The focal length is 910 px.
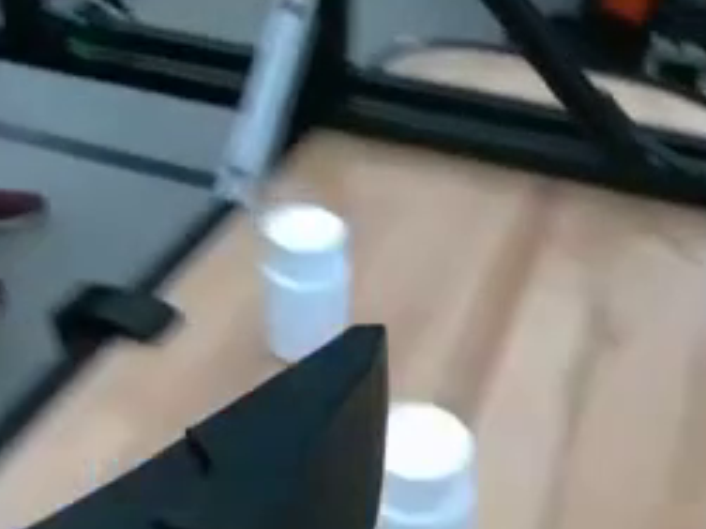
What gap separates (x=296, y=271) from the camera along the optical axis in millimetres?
424

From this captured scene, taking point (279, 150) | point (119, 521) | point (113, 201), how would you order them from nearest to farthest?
point (119, 521) → point (279, 150) → point (113, 201)

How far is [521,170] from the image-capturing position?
606 mm

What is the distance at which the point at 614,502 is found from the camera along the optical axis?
0.387 metres

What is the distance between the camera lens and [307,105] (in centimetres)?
62.6

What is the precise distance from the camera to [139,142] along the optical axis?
2.226 m

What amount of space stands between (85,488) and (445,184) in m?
0.295

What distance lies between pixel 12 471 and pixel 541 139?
377mm

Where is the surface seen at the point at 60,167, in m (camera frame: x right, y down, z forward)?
(-0.645, -0.222, 2.131)

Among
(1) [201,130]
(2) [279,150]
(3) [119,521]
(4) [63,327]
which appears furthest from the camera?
(1) [201,130]

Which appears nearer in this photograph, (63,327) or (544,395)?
(544,395)

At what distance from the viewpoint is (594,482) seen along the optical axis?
39.5 centimetres

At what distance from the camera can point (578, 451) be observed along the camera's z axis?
0.409m

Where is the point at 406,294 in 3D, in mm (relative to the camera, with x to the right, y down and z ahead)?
(31, 16, 500)

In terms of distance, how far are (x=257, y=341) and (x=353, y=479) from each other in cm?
38.3

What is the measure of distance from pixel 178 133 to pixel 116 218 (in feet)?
1.228

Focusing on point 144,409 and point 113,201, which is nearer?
point 144,409

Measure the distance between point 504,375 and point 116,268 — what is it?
1.476 m

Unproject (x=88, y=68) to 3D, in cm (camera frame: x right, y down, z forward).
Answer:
(-19.5, -14.8, 70.6)

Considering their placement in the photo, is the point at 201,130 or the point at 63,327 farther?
the point at 201,130

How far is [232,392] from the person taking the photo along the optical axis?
0.443m

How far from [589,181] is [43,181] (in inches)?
67.37

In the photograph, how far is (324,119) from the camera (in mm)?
641
